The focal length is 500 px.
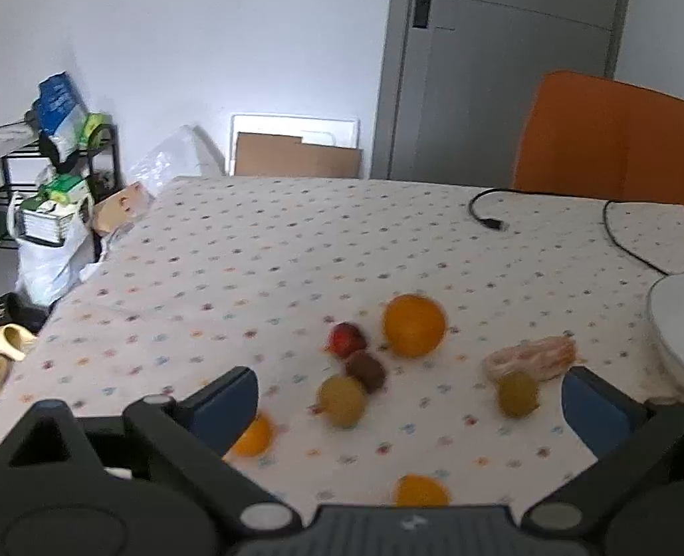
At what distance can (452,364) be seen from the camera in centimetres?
31.5

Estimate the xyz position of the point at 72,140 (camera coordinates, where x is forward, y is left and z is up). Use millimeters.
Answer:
(1543, 984, 469)

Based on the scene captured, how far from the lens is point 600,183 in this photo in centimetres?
76.0

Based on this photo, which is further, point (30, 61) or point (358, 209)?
point (30, 61)

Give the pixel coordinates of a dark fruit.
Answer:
(366,371)

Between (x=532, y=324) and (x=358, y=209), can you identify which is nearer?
(x=532, y=324)

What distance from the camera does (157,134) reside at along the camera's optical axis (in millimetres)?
1728

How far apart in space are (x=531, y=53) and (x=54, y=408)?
5.992ft

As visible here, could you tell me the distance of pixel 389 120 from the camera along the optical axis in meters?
1.70

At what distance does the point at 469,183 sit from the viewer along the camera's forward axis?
5.922 feet

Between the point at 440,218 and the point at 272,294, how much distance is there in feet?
0.71

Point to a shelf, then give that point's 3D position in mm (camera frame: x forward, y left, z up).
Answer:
(39, 183), at (1585, 1147, 329)

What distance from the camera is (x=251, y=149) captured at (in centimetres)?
170.0

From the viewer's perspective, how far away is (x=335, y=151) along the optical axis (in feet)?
5.60

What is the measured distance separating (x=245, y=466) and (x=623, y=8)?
6.306 ft

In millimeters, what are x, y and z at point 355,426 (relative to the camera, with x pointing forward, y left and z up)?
(265, -6, -82)

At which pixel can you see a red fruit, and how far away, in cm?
(346,340), 30.3 cm

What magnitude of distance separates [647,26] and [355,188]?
1.46 metres

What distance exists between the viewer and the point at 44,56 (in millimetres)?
1547
